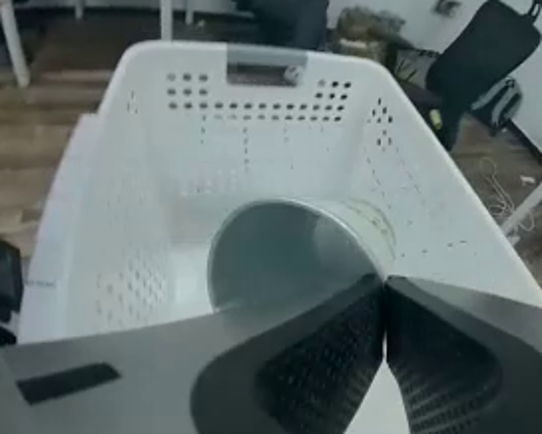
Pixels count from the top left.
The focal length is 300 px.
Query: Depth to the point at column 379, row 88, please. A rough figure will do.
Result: The camera is separated from the point at column 379, row 88 by 289 millimeters.
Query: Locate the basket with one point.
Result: column 144, row 176
